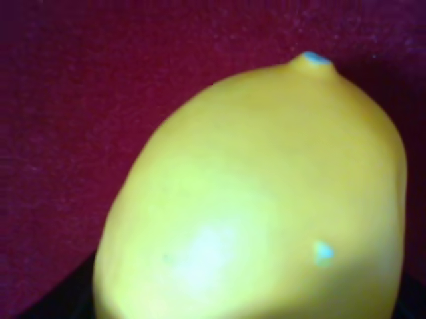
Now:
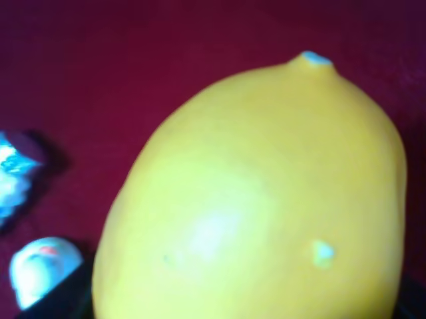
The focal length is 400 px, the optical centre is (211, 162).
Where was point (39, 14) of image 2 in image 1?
out of view
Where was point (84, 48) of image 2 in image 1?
out of view
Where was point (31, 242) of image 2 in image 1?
out of view
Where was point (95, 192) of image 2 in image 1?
out of view
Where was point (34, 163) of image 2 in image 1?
out of view
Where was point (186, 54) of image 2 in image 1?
out of view
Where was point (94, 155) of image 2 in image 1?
out of view
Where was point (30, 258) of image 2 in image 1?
out of view
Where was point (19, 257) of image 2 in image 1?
out of view
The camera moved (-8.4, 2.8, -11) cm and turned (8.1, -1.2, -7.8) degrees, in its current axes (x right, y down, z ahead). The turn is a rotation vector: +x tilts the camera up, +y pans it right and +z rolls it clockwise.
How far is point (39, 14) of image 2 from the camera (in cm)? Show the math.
Match in image 1: out of view, so can't triangulate
Estimated depth ~ 24.3 cm
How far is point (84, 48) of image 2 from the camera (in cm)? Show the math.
Match in image 1: out of view, so can't triangulate
Estimated depth ~ 24.5 cm
